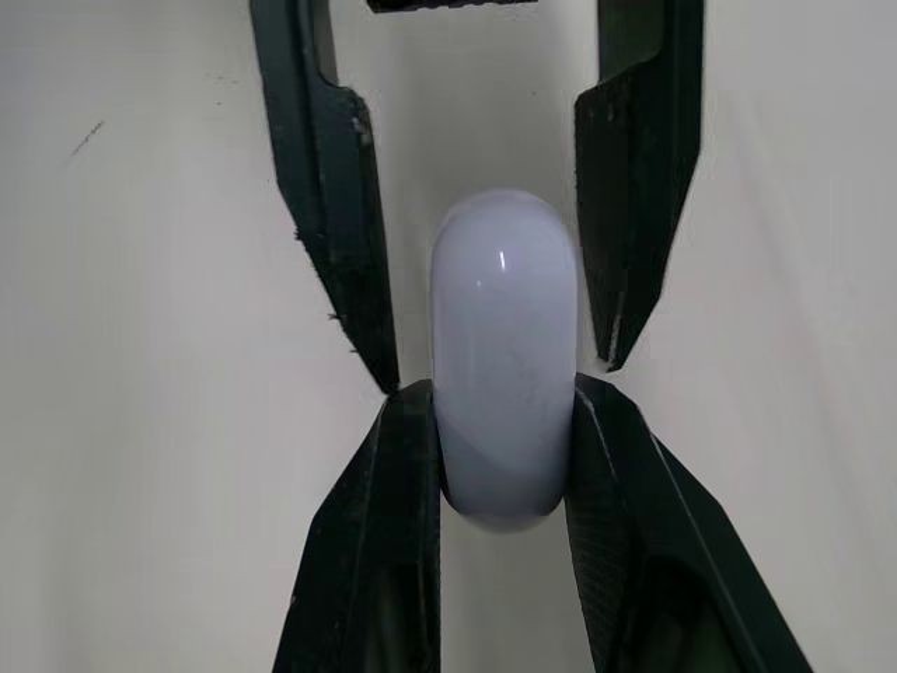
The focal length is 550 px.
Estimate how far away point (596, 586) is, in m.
0.07
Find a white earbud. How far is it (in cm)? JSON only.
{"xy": [502, 276], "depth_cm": 7.3}
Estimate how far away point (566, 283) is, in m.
0.08
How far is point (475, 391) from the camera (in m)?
0.07
